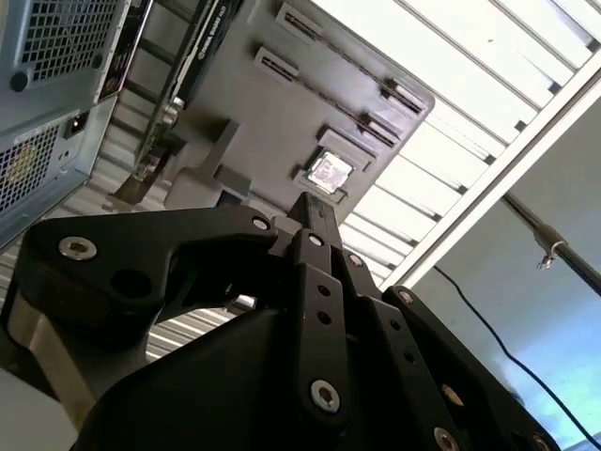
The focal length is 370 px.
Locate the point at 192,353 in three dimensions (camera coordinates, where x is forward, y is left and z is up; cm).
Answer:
(6.7, 1.9, -2.3)

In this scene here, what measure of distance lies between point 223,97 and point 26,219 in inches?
7.38

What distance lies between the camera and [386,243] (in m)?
0.422

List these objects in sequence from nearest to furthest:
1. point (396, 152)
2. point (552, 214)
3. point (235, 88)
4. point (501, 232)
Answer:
point (235, 88), point (396, 152), point (552, 214), point (501, 232)

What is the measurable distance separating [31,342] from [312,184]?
0.309 metres

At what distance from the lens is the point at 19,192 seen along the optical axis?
282 mm

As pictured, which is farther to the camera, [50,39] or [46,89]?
[46,89]

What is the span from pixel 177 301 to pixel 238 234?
0.91 inches

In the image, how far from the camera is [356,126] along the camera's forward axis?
1.123 ft

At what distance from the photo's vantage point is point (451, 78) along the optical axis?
329 mm

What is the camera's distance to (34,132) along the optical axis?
0.222 metres

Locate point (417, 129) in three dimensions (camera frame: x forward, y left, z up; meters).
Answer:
(0.348, -0.110, 0.090)

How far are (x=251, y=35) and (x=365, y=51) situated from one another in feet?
0.316

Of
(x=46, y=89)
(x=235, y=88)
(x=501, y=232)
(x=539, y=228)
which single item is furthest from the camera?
(x=501, y=232)

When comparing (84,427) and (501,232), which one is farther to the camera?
(501,232)

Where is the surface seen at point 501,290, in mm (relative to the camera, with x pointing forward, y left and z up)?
(1457, -799, -260)

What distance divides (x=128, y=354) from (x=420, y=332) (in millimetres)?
75

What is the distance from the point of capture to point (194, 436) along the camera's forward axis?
0.054 metres

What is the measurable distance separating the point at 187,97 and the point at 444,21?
0.718 feet

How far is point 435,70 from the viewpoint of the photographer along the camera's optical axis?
32.5cm

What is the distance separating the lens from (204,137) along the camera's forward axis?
1.150 feet

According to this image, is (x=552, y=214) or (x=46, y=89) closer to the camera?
(x=46, y=89)

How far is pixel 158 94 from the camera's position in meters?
0.337
